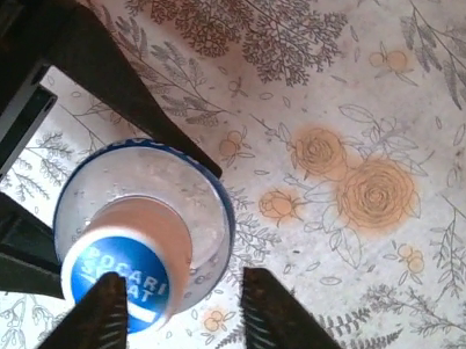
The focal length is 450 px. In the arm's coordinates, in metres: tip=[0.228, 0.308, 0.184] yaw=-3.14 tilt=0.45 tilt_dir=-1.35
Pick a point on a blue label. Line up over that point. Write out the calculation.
Blue label: at (123, 255)
Going straight down, the gripper lands at: (198, 240)
Offset right in the image ≈ -0.019 m
Offset up in the image ≈ 0.000 m
Image right, in the arm's axes = (cos(yaw), sin(yaw)) = (cos(-3.14), sin(-3.14)) = (-1.000, -0.002)
Image up, in the arm's axes = (-sin(yaw), cos(yaw)) = (0.002, -1.000)
Move = offset right × image right + offset up × image up = -0.019 × (-1.000, -0.002) + 0.000 × (0.002, -1.000) = (0.019, 0.000) m
New position = tip + move = (0.228, 0.308) + (0.019, 0.000) = (0.247, 0.308) m
Length of the move = √(0.019² + 0.000²) = 0.019 m
Lined up before the move (within 0.02 m)? 0.019 < 0.02, so yes
